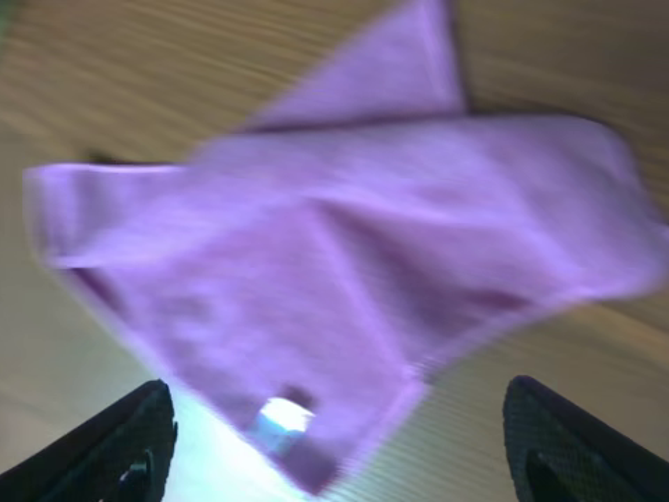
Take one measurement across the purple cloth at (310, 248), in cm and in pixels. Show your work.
Real span ≈ 27.4 cm
Edges: (137, 354), (531, 115)
Span in the image = √((531 - 137)² + (354 - 115)²) = 461 px
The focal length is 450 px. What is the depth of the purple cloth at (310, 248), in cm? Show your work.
Distance = focal length × real span / span in the image = 450 × 27.4 / 461 = 26.7 cm
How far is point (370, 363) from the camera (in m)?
0.257
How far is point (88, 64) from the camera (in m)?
0.295
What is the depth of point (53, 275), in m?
0.308
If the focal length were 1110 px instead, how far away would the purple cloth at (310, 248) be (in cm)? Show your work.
Distance = focal length × real span / span in the image = 1110 × 27.4 / 461 = 66.0 cm
